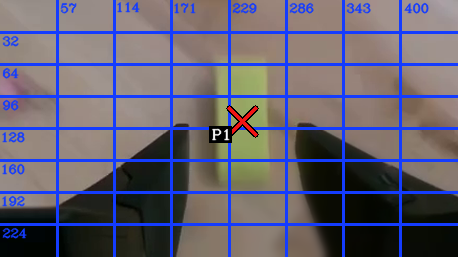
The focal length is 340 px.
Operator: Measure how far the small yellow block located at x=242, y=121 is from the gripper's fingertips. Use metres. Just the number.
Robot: 0.022
